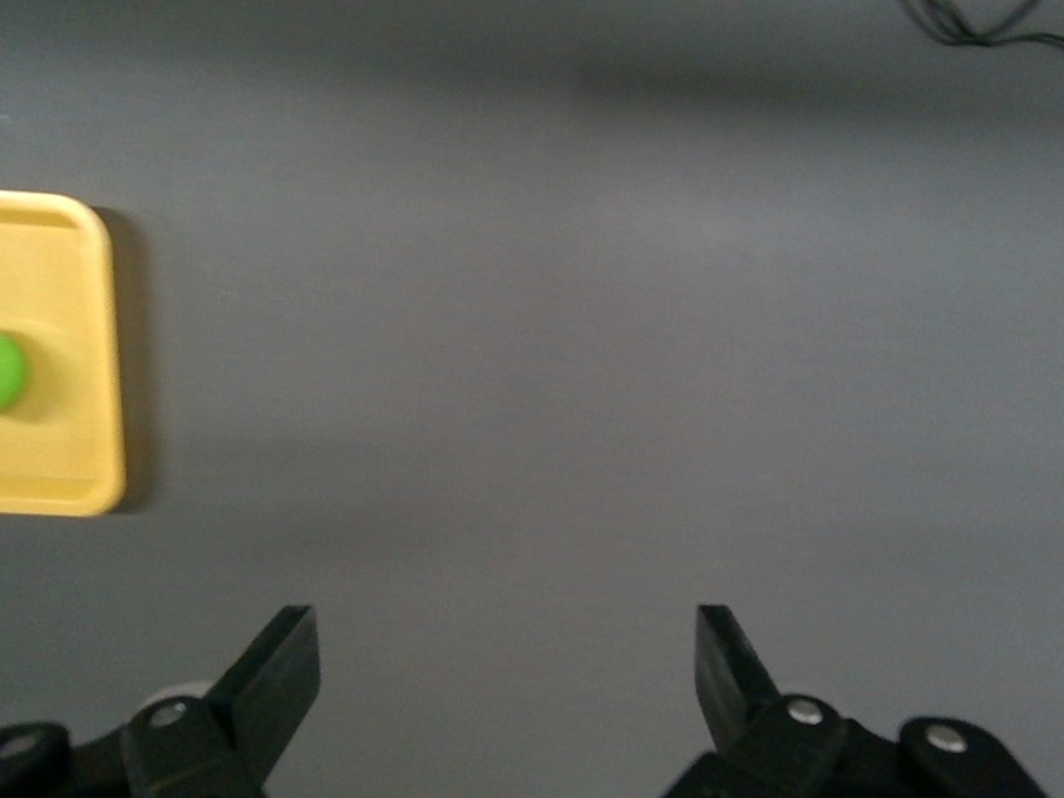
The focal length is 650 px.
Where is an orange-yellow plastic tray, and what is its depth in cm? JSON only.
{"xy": [60, 431], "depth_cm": 55.6}
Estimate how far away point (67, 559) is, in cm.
58.0
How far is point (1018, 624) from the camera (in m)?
0.628
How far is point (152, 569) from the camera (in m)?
0.584
